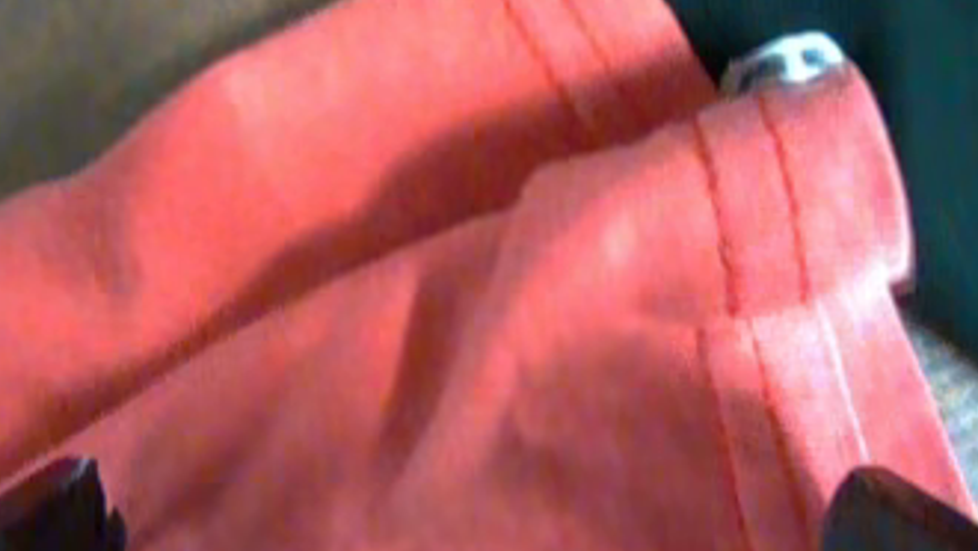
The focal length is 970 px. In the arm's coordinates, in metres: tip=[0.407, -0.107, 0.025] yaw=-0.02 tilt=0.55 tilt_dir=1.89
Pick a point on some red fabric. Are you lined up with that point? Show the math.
Red fabric: pixel (446, 315)
Spot straight below the gripper: (484, 486)
Offset right in the picture ~ -0.003 m
Offset up in the picture ~ 0.019 m
Picture right, in the arm's axes = (cos(yaw), sin(yaw)) = (cos(-0.02), sin(-0.02)) = (1.000, -0.020)
Picture up, in the arm's axes = (-sin(yaw), cos(yaw)) = (0.020, 1.000)
Move = offset right * picture right + offset up * picture up = -0.003 * (1.000, -0.020) + 0.019 * (0.020, 1.000) = (-0.003, 0.019) m
Goal = tip + move = (0.407, -0.107) + (-0.003, 0.019) = (0.404, -0.088) m
Length of the move = sqrt((-0.003)**2 + 0.019**2) = 0.019 m
Lined up (within 0.02 m)? 0.019 < 0.02, so yes
